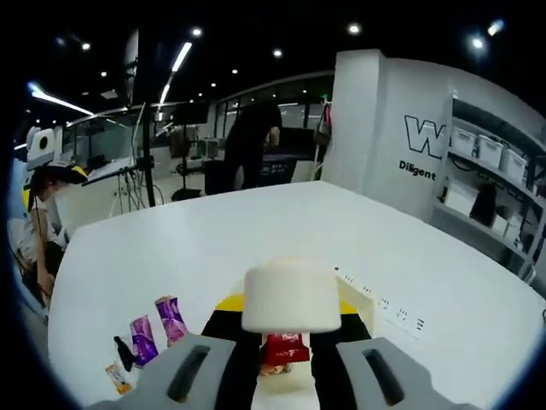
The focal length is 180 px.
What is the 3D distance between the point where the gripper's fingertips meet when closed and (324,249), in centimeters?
28.3

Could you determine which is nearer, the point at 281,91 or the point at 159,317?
the point at 159,317

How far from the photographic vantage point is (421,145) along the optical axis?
166.5 centimetres

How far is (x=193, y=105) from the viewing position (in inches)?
78.37

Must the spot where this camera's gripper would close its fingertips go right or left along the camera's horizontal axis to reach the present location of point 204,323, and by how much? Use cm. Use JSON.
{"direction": "left", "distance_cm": 11.9}

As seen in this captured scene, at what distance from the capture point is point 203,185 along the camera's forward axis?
120.27 inches

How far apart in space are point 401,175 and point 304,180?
1.38 m

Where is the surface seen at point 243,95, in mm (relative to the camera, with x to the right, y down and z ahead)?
(-1185, -3548, 4496)

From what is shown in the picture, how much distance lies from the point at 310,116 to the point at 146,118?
10.857 feet

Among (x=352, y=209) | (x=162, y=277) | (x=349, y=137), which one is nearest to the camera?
(x=162, y=277)

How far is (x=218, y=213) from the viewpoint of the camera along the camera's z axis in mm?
503

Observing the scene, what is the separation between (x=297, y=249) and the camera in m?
0.39

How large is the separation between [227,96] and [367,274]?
20.149 feet

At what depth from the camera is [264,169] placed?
2.14 m

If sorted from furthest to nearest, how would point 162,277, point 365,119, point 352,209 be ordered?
point 365,119, point 352,209, point 162,277

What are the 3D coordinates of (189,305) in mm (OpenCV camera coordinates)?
(-139, 138, 218)

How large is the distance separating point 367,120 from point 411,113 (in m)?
0.67

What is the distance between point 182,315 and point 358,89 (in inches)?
106.86

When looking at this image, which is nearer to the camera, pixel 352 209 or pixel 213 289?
pixel 213 289

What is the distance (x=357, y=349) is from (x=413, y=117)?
264.2 centimetres

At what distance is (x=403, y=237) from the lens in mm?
483

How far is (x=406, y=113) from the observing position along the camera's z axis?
1688 millimetres

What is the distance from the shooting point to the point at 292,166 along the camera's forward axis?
2.36 m

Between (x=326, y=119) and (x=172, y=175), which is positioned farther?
(x=172, y=175)

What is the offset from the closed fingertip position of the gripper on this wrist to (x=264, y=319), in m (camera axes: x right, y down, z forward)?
(-0.018, -0.018, -0.072)

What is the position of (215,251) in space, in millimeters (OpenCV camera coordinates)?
(-139, 79, 347)

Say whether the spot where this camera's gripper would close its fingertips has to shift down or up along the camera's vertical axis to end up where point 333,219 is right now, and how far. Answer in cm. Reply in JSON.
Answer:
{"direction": "up", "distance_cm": 3.6}
